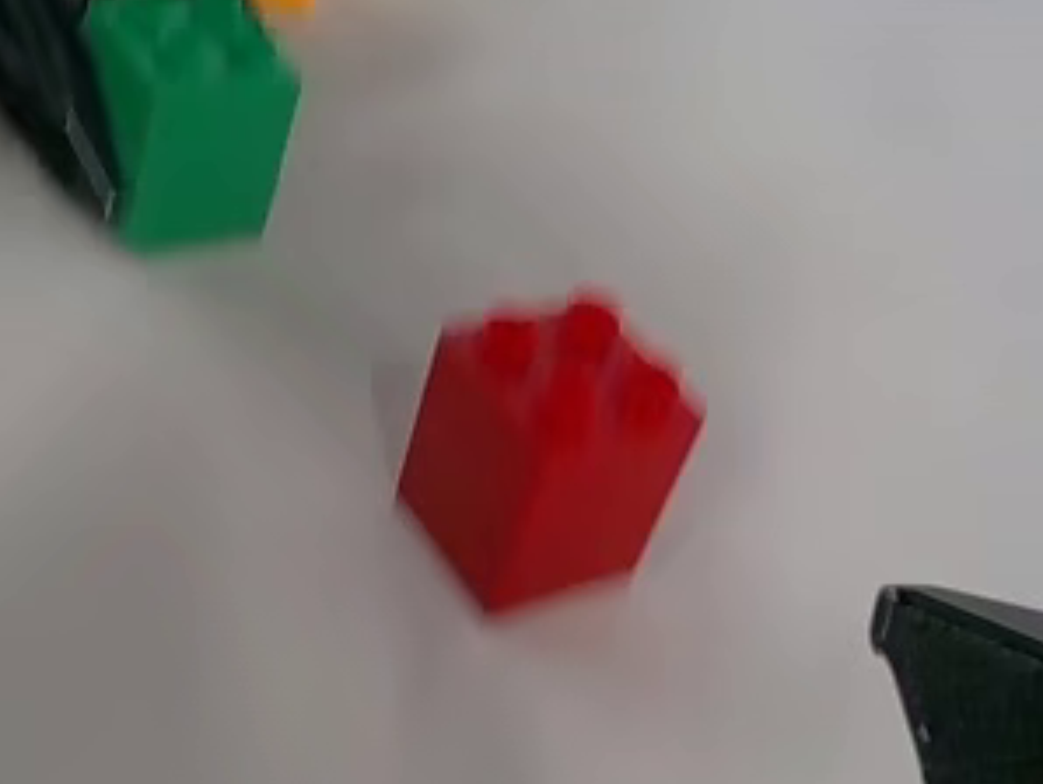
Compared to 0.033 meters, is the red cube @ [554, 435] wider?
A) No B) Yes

B

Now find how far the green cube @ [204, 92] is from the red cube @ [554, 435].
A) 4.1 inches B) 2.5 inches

A

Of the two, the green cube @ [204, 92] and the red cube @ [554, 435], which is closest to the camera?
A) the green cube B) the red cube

B

